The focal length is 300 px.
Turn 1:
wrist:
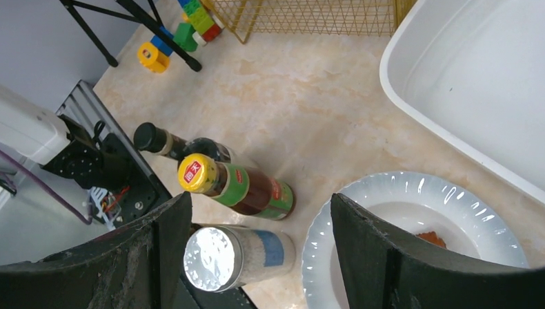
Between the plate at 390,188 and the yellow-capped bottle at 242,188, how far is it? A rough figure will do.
roughly 16 cm

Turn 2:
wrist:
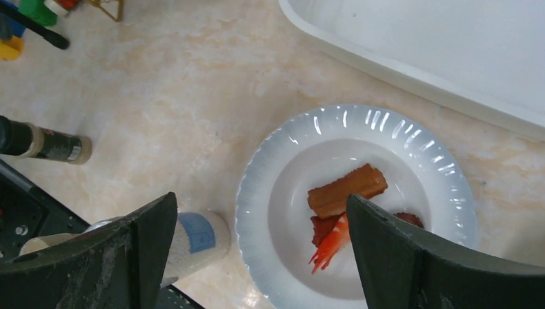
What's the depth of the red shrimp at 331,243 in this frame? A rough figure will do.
roughly 26 cm

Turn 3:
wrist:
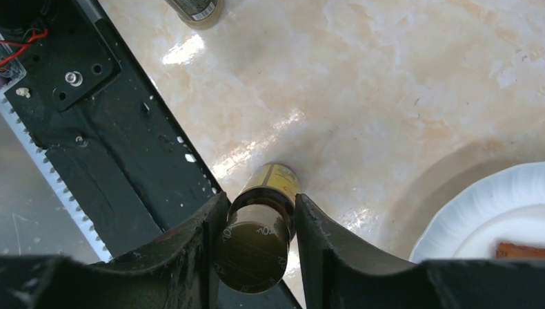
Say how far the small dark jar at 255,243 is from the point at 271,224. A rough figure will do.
roughly 1 cm

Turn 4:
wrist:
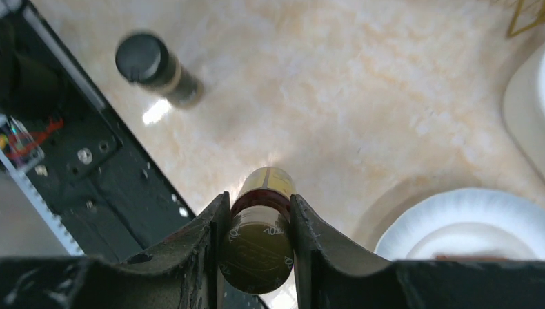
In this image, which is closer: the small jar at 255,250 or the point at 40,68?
the small jar at 255,250

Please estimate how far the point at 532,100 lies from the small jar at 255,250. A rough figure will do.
roughly 28 cm

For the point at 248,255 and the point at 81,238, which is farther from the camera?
the point at 81,238

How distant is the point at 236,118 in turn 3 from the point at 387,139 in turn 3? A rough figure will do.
roughly 13 cm

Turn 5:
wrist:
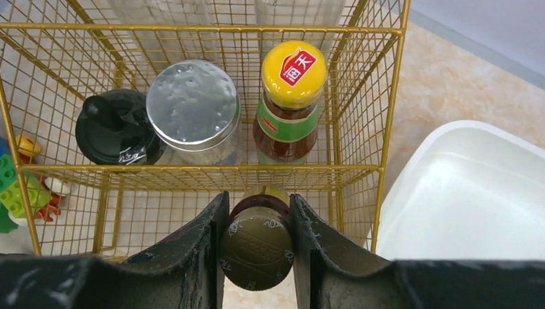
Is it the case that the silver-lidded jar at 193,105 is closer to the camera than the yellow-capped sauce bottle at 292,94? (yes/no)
no

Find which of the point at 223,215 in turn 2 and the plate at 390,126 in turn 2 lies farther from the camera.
the point at 223,215 in turn 2

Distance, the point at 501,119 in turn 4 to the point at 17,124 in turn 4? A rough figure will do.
roughly 52 cm

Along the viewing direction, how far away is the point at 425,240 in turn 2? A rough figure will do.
roughly 9 cm

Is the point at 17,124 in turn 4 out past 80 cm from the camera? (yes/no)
no

